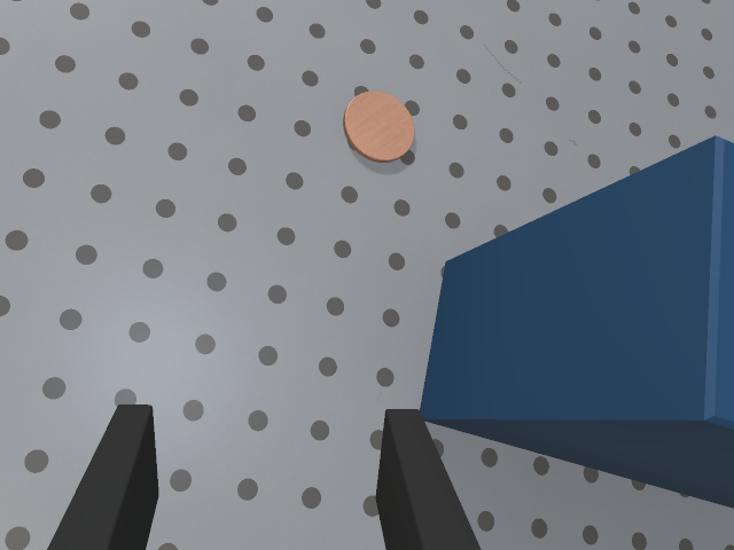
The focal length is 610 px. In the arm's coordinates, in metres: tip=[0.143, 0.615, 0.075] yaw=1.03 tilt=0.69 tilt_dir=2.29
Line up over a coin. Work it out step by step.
Coin: pixel (379, 126)
Where the gripper would land if it went straight down: (228, 445)
Error right in the picture ≈ 0.039 m
Error up in the picture ≈ 0.086 m
Picture right, in the arm's axes = (cos(yaw), sin(yaw)) = (cos(1.03), sin(1.03)) = (0.515, 0.857)
Picture up, in the arm's axes = (-sin(yaw), cos(yaw)) = (-0.857, 0.515)
Move = error right × picture right + error up × picture up = 0.039 × (0.515, 0.857) + 0.086 × (-0.857, 0.515) = (-0.054, 0.078) m
Goal = tip + move = (0.143, 0.615) + (-0.054, 0.078) = (0.089, 0.693) m
Length of the move = √((-0.054)² + 0.078²) = 0.095 m
Lined up before moving (within 0.02 m)? 0.095 ≥ 0.02, so no
